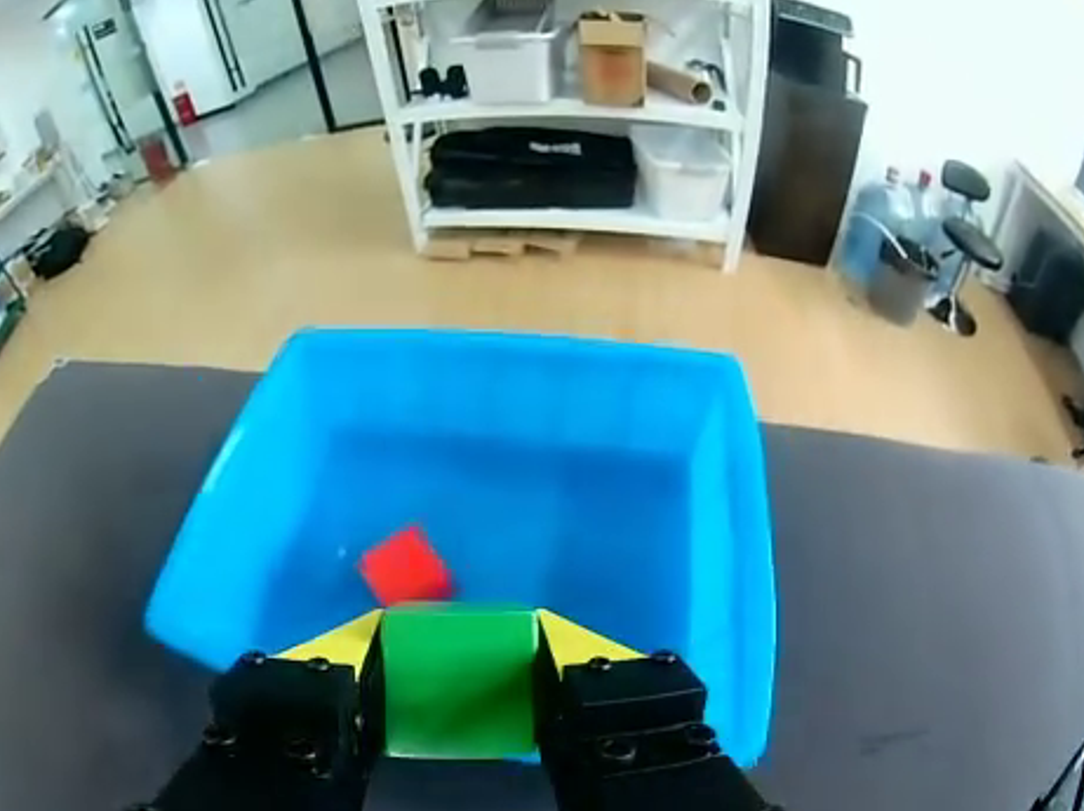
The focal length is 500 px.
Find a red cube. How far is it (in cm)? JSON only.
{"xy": [400, 567], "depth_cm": 20.5}
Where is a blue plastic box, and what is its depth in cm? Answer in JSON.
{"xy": [579, 473], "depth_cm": 25.9}
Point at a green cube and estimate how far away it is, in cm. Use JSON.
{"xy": [459, 661], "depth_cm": 9.4}
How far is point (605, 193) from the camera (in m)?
1.462
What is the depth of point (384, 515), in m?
0.257
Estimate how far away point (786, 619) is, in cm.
19.5
